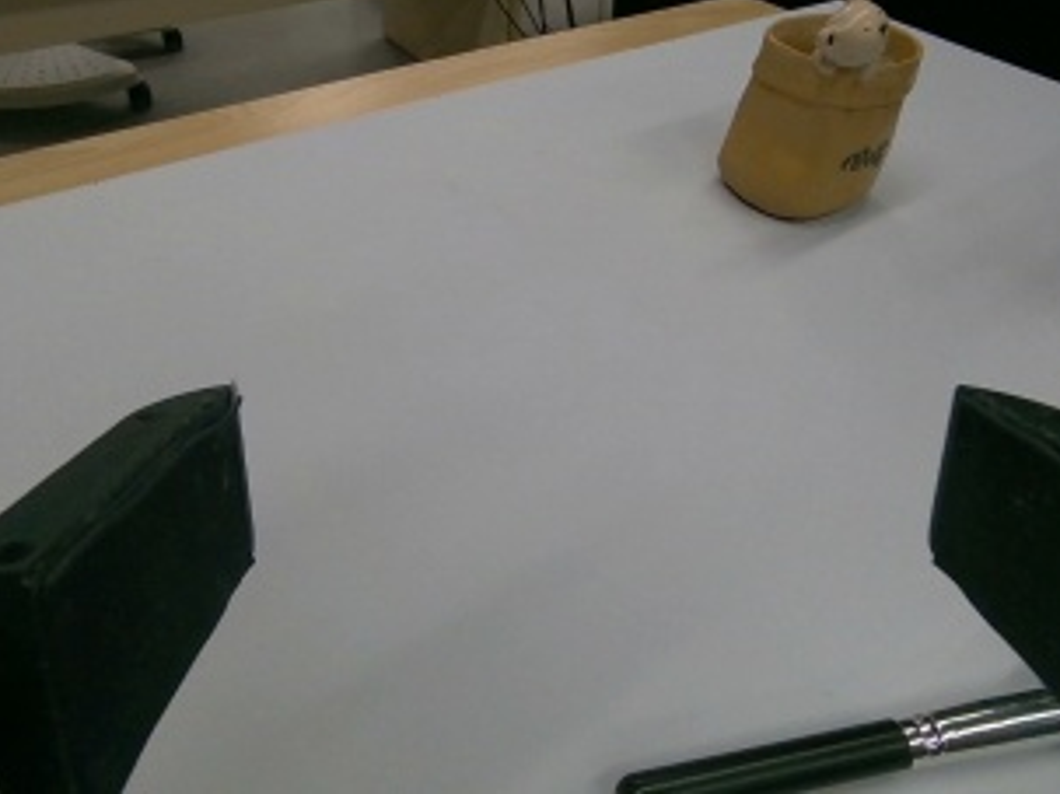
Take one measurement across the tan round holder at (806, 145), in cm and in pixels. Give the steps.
Real size ≈ 7.2 cm
Edges: (748, 88), (889, 141)
Size in the image = √((889 − 748)² + (141 − 88)²) = 151 px
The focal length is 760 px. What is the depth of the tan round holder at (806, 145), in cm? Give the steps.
Depth = focal length × real size ÷ size in the image = 760 × 7.2 ÷ 151 = 36.2 cm
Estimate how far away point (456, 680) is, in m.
0.20
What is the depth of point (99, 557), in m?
0.06
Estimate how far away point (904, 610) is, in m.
0.23
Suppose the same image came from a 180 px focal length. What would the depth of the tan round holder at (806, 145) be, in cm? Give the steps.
Depth = focal length × real size ÷ size in the image = 180 × 7.2 ÷ 151 = 8.6 cm
